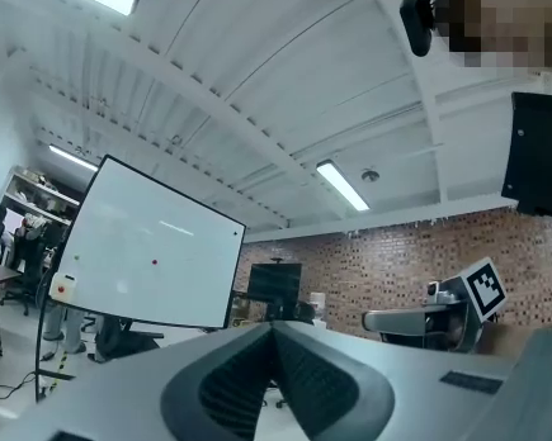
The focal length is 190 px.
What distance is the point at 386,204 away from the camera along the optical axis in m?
4.070

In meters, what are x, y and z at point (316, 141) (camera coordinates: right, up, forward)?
(0.652, 1.279, 2.923)

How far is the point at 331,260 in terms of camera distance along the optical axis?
443.3cm

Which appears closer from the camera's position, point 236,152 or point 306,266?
point 236,152

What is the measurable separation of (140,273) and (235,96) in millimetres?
2408

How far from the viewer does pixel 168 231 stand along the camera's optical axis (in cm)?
152.1

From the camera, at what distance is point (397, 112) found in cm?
211.1

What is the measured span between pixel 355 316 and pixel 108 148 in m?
6.846

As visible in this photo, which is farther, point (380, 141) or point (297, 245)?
point (297, 245)

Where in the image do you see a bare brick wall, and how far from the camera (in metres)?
(401, 262), 3.366 metres

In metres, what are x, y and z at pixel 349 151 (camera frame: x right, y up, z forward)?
(1.219, 1.151, 2.971)

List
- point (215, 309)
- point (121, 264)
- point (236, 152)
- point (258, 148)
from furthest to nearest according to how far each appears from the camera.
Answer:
point (236, 152) > point (258, 148) > point (215, 309) > point (121, 264)

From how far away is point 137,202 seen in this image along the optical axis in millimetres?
1356

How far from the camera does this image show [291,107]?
240.1 cm

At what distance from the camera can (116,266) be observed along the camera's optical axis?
45.73 inches

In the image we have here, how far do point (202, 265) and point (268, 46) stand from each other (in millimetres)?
2397

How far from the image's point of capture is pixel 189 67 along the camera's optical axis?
1.947m

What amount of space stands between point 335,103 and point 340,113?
0.181m
